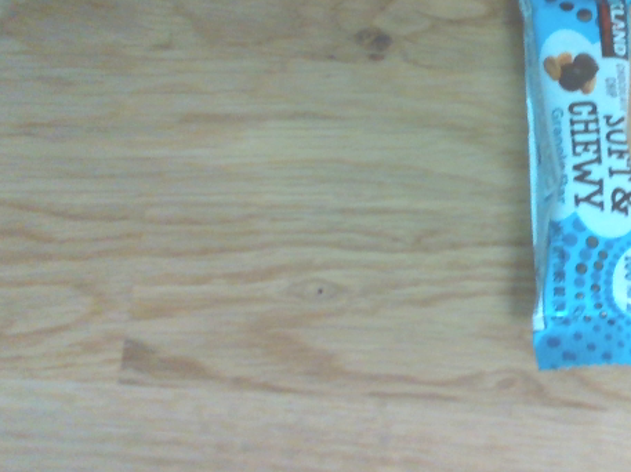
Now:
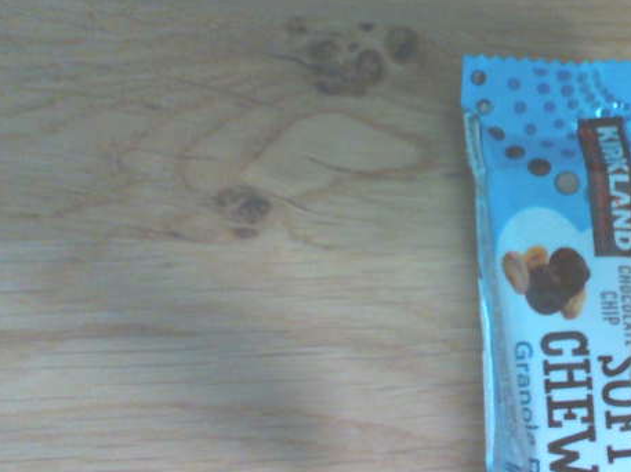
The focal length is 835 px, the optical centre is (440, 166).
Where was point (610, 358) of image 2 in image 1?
[611, 116]
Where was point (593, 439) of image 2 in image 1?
[600, 163]
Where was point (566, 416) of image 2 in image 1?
[584, 149]
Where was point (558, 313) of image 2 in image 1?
[579, 90]
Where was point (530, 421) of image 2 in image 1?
[562, 154]
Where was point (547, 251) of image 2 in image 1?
[572, 55]
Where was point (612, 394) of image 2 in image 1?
[612, 137]
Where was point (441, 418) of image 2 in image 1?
[502, 172]
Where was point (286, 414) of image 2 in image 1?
[405, 167]
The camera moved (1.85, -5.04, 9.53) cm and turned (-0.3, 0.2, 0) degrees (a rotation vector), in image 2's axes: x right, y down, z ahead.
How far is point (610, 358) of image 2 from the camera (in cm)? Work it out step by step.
In image 1: (611, 116)
Lens distortion: small
Without the rotation = (611, 116) rotated by (0.3, -0.2, 0) degrees = (608, 112)
Parallax in y = 112 − 358 = -246 px
Pixels from centre = 112 − 166 = -54 px
Depth = (focal length × move down − pixels from centre × move ahead) ÷ parallax = (835 × (-5.04) − (-54) × 9.53) ÷ (-246) = (-4208.4 − (-514.62)) ÷ (-246) = -3693.78 ÷ (-246) = 15.0 cm
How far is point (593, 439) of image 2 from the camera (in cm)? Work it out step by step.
In image 1: (600, 163)
Lens distortion: small
Without the rotation = (600, 163) rotated by (0.3, -0.2, 0) degrees = (597, 159)
Parallax in y = 159 − 439 = -280 px
Pixels from centre = 159 − 166 = -7 px
Depth = (focal length × move down − pixels from centre × move ahead) ÷ parallax = (835 × (-5.04) − (-7) × 9.53) ÷ (-280) = (-4208.4 − (-66.71)) ÷ (-280) = -4141.69 ÷ (-280) = 14.8 cm
